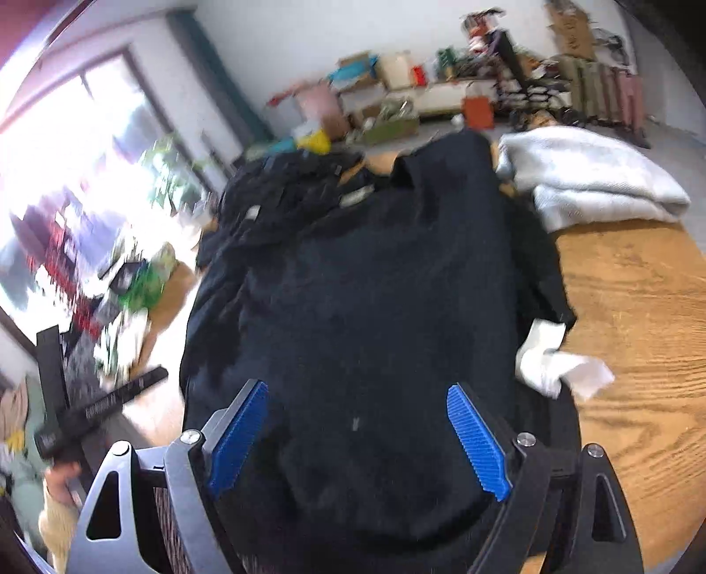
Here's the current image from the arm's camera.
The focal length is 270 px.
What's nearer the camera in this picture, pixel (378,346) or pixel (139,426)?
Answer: pixel (378,346)
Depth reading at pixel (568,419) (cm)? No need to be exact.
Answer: 14
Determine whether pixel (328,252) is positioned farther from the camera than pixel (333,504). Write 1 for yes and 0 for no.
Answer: 1
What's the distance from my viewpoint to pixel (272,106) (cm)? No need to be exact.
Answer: 216
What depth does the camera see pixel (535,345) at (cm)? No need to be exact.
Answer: 17
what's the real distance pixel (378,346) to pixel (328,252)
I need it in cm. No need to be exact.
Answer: 16
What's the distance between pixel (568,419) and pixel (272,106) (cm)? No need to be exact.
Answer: 313
